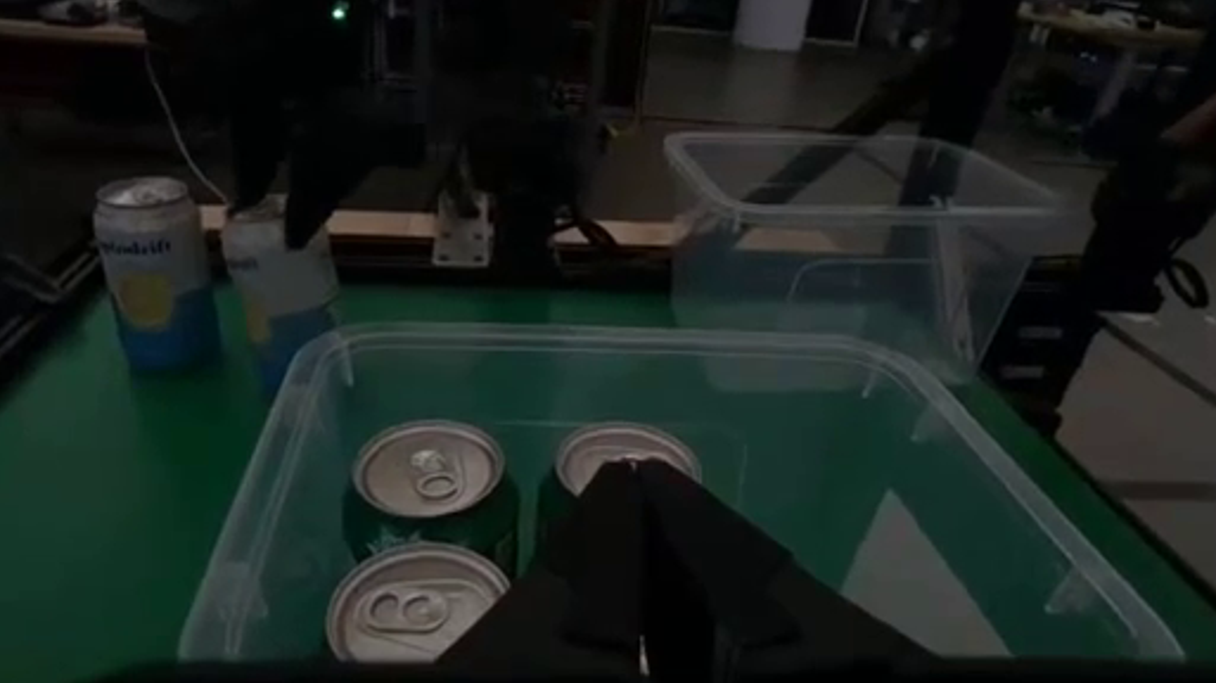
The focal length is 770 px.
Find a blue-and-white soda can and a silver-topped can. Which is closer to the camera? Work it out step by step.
Blue-and-white soda can: pixel (283, 278), depth ≈ 49.1 cm
Silver-topped can: pixel (420, 589), depth ≈ 22.6 cm
Compare the depths: 22.6 < 49.1
Closer to the camera: silver-topped can
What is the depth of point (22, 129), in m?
3.19
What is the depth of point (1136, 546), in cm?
45.5
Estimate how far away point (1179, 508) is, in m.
1.78
